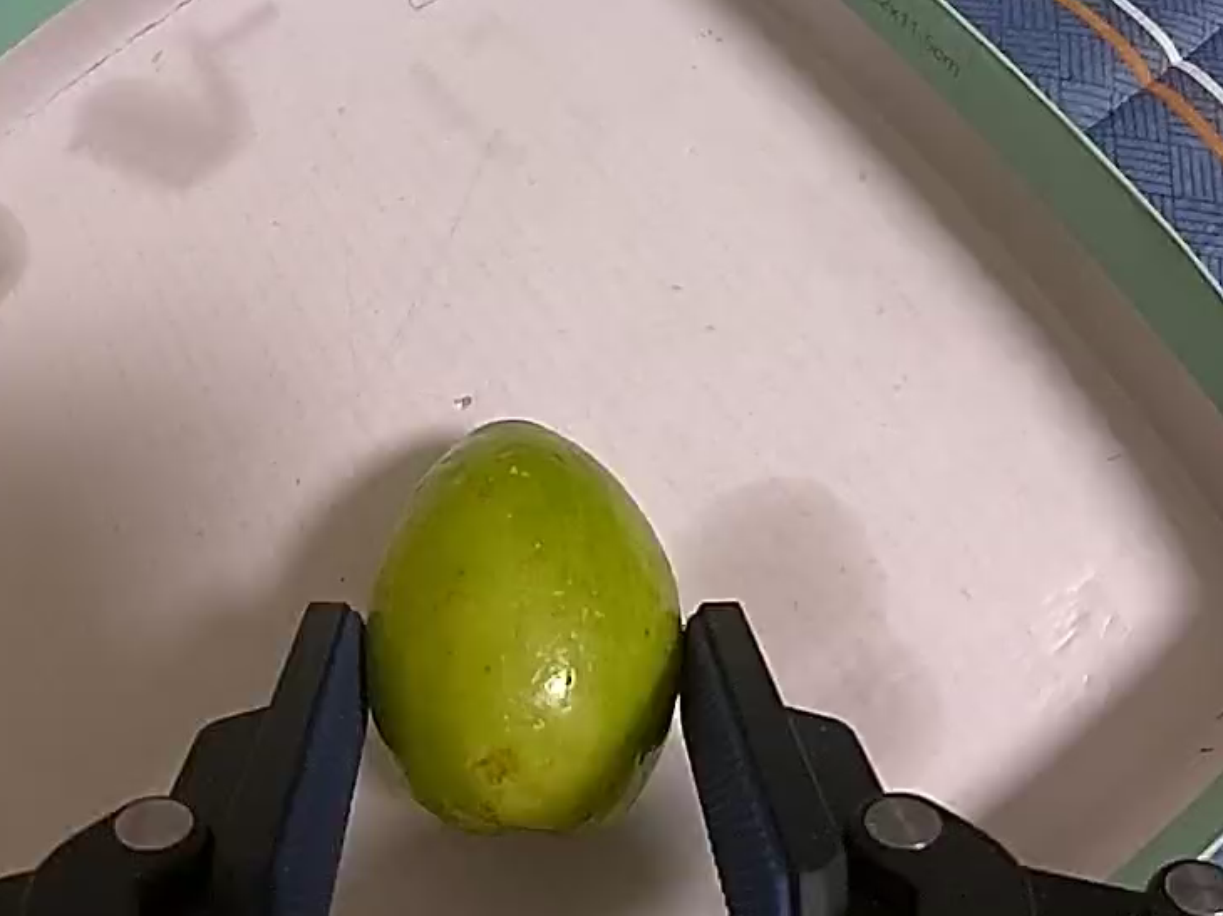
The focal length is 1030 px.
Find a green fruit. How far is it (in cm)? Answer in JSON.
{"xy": [521, 612], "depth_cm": 11.0}
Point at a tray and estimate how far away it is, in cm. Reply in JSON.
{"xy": [476, 82], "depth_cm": 18.2}
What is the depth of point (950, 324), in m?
0.149
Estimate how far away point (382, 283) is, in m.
0.171
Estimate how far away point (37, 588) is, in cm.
16.4
